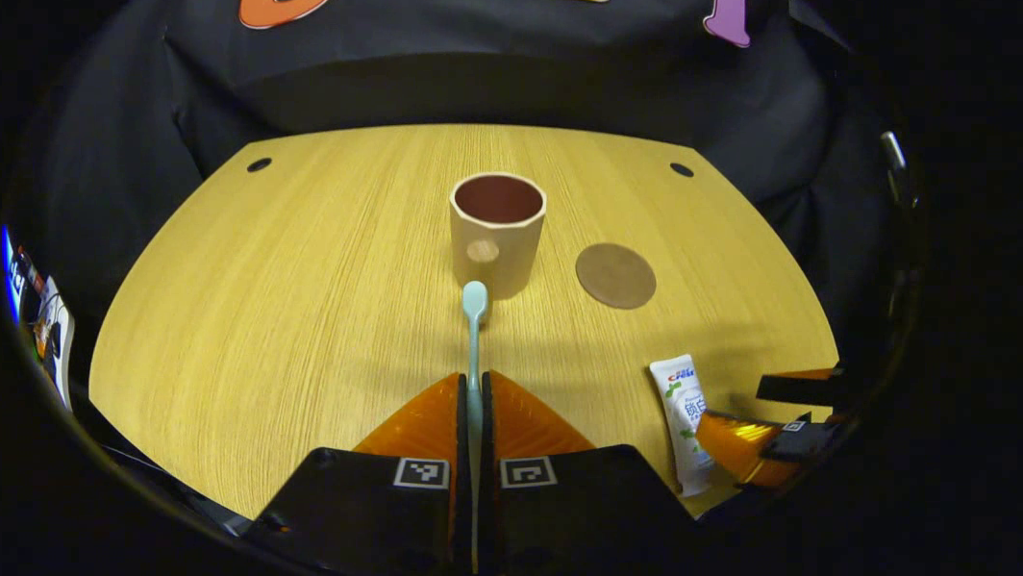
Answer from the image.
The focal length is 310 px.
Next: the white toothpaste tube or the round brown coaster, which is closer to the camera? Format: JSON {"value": "white toothpaste tube"}
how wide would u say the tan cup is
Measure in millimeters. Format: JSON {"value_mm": 57}
